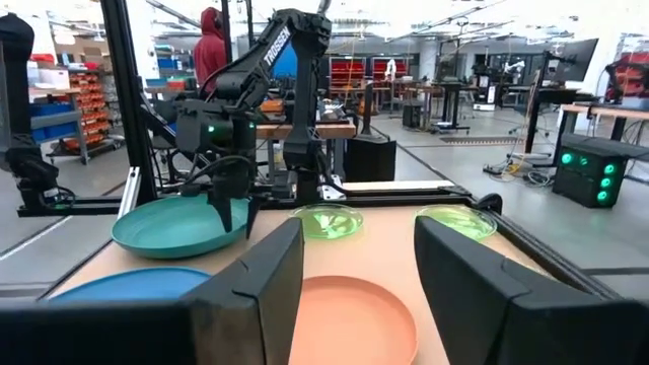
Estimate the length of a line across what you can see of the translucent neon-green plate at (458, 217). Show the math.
Real size ≈ 13.9 cm
Edge pixels: (431, 205), (492, 232)
Size in the image = √((492 − 431)² + (232 − 205)²) = 67 px
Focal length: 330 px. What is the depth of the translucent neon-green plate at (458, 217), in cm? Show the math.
Depth = focal length × real size / size in the image = 330 × 13.9 / 67 = 68.5 cm
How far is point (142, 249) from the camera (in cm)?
50.6
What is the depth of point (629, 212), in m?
2.800
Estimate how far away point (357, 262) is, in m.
0.525
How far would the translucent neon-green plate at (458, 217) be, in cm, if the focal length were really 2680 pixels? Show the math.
Depth = focal length × real size / size in the image = 2680 × 13.9 / 67 = 556.0 cm
